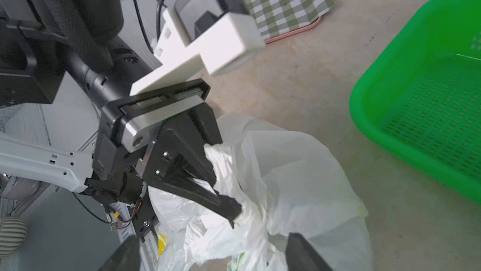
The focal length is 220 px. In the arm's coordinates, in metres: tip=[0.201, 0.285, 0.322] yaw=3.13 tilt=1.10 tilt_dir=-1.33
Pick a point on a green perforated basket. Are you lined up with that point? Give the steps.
Green perforated basket: at (441, 99)
Where the gripper would land if it went straight down: (263, 249)
Offset right in the picture ≈ 0.234 m
Offset up in the picture ≈ 0.193 m
Picture right, in the arm's axes = (cos(yaw), sin(yaw)) = (cos(3.13), sin(3.13)) = (-1.000, 0.012)
Picture up, in the arm's axes = (-sin(yaw), cos(yaw)) = (-0.012, -1.000)
Move = offset right · picture right + offset up · picture up = 0.234 · (-1.000, 0.012) + 0.193 · (-0.012, -1.000) = (-0.236, -0.190) m
Target = tip + move = (0.201, 0.285) + (-0.236, -0.190) = (-0.035, 0.095) m
Distance to move = √((-0.236)² + (-0.190)²) = 0.303 m
Lined up (within 0.02 m)? 0.303 ≥ 0.02, so no
